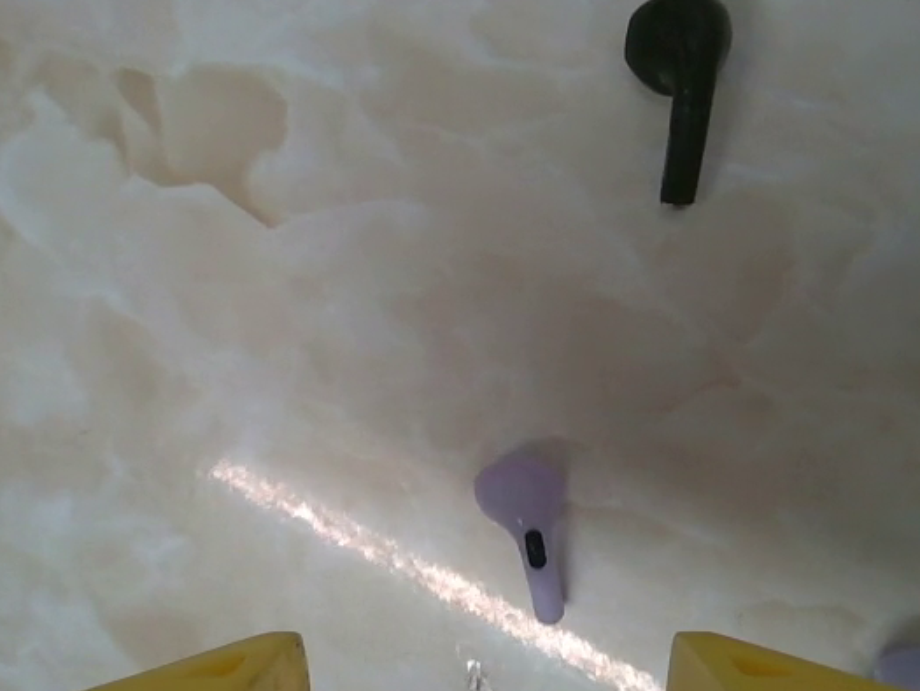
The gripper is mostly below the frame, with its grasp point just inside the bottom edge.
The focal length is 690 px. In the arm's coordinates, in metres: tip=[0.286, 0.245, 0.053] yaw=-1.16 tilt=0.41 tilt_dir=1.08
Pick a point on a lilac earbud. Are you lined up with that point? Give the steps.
Lilac earbud: at (521, 490)
Spot straight below the gripper: (539, 568)
Error right in the picture ≈ -0.003 m
Error up in the picture ≈ 0.016 m
Picture right, in the arm's axes = (cos(yaw), sin(yaw)) = (cos(-1.16), sin(-1.16)) = (0.399, -0.917)
Picture up, in the arm's axes = (-sin(yaw), cos(yaw)) = (0.917, 0.399)
Move = error right × picture right + error up × picture up = -0.003 × (0.399, -0.917) + 0.016 × (0.917, 0.399) = (0.013, 0.009) m
New position = tip + move = (0.286, 0.245) + (0.013, 0.009) = (0.299, 0.254) m
Length of the move = √(0.013² + 0.009²) = 0.016 m
Lined up (within 0.02 m)? 0.016 < 0.02, so yes
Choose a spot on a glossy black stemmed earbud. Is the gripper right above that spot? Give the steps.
Glossy black stemmed earbud: at (680, 34)
Spot straight below the gripper: (539, 568)
Error right in the picture ≈ 0.023 m
Error up in the picture ≈ 0.090 m
Picture right, in the arm's axes = (cos(yaw), sin(yaw)) = (cos(-1.16), sin(-1.16)) = (0.399, -0.917)
Picture up, in the arm's axes = (-sin(yaw), cos(yaw)) = (0.917, 0.399)
Move = error right × picture right + error up × picture up = 0.023 × (0.399, -0.917) + 0.090 × (0.917, 0.399) = (0.092, 0.015) m
New position = tip + move = (0.286, 0.245) + (0.092, 0.015) = (0.378, 0.260) m
Length of the move = √(0.092² + 0.015²) = 0.093 m
Lined up (within 0.02 m)? 0.093 ≥ 0.02, so no
